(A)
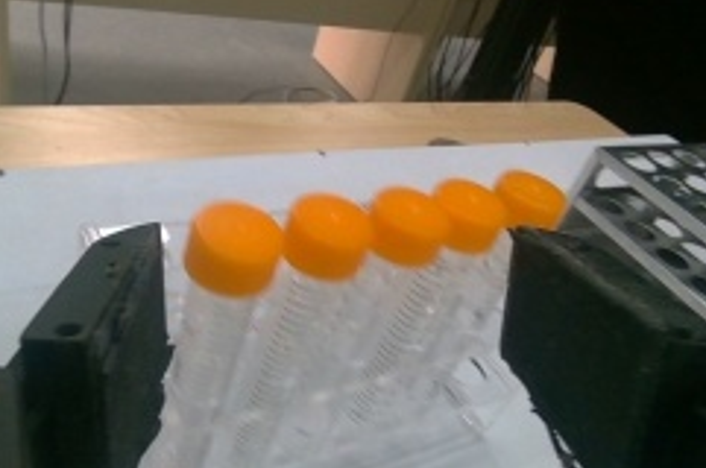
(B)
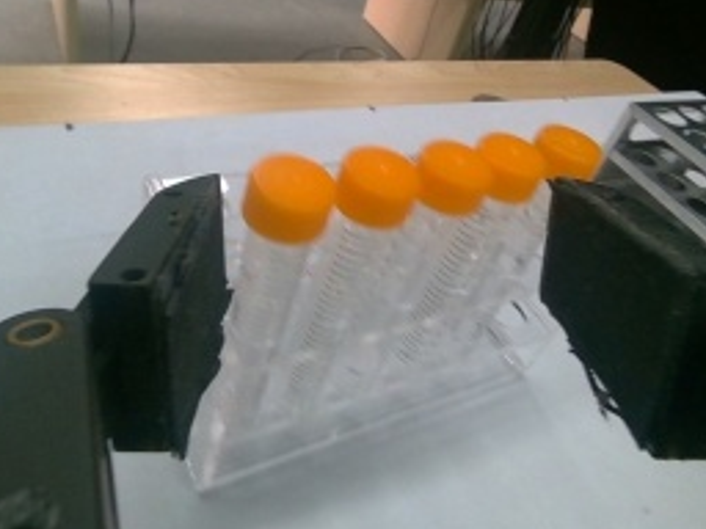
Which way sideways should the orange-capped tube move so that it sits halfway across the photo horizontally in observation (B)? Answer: left
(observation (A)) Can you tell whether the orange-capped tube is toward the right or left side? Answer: right
